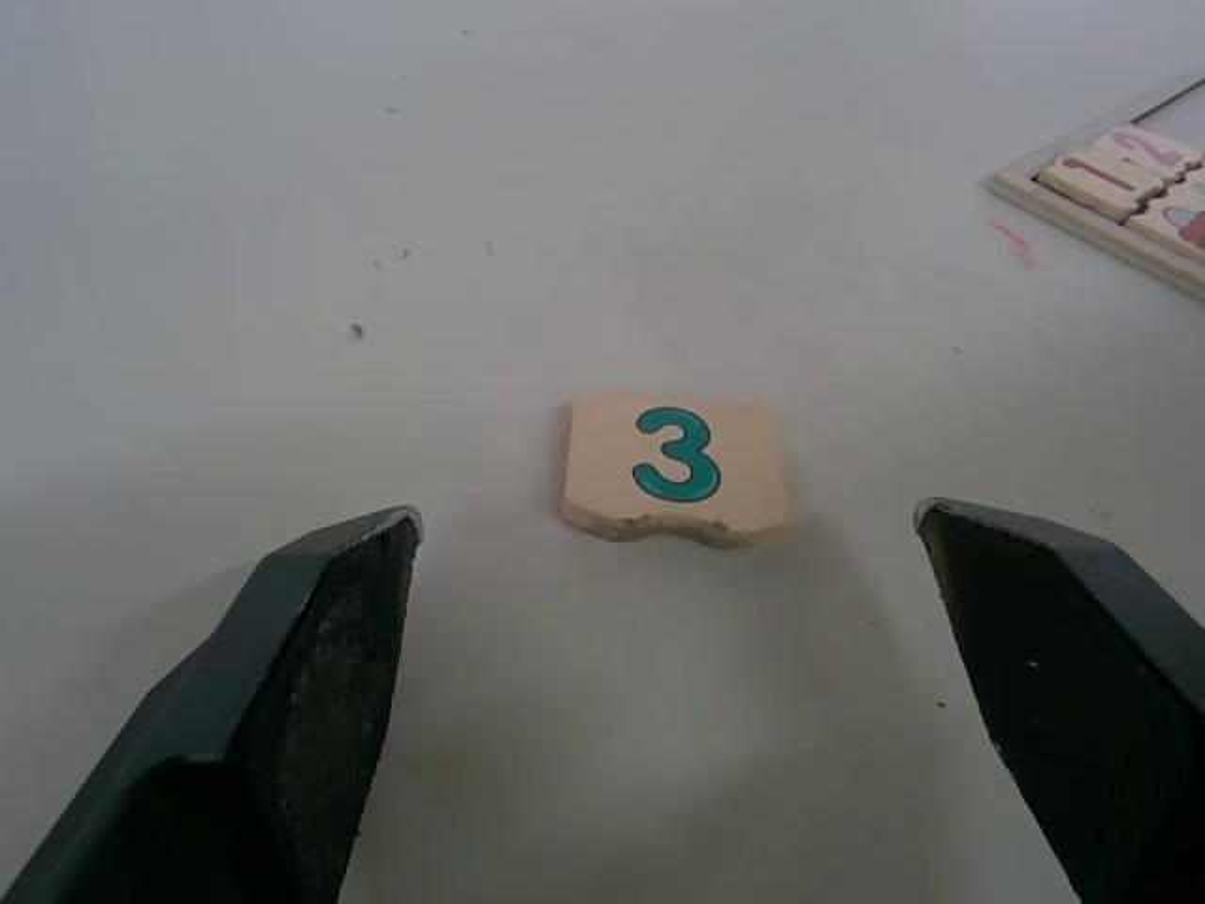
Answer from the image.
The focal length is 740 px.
Where in 3D space is the tile, relative to the camera? Use the camera axes x right, y down, z forward and give the answer in metres.
(0.009, 0.003, 0.121)
